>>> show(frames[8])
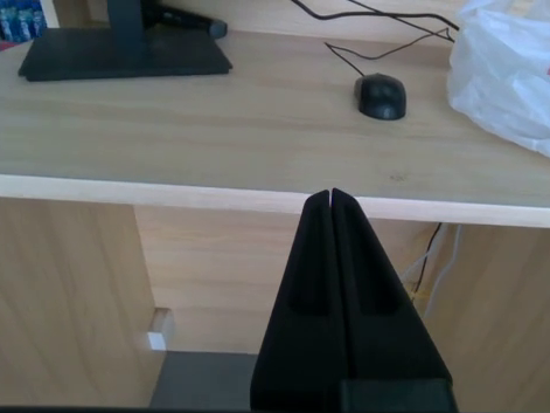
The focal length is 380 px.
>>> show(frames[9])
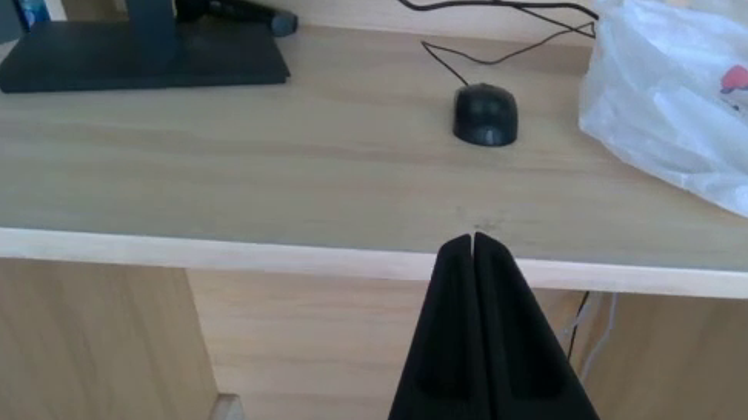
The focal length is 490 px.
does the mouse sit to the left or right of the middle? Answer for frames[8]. right
